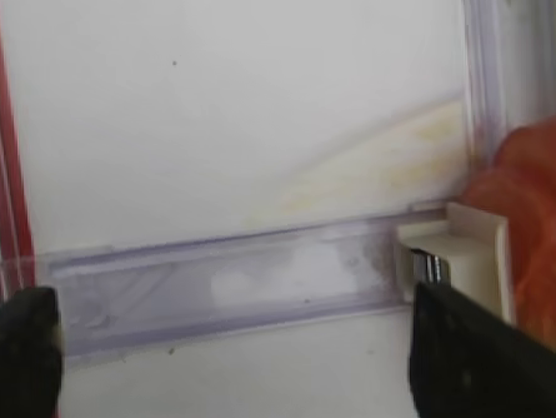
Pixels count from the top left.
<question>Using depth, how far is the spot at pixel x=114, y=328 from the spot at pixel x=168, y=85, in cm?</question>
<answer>Roughly 8 centimeters in a straight line.</answer>
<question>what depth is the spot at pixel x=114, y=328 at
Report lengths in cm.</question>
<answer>Approximately 21 centimeters.</answer>
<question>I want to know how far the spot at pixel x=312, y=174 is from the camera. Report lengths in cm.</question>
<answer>Roughly 21 centimeters from the viewpoint.</answer>
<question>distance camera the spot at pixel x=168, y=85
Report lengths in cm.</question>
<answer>It's roughly 20 centimeters from the lens.</answer>
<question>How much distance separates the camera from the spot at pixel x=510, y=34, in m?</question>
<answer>It's 0.22 meters away.</answer>
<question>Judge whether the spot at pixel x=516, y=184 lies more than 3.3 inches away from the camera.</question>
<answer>Yes.</answer>
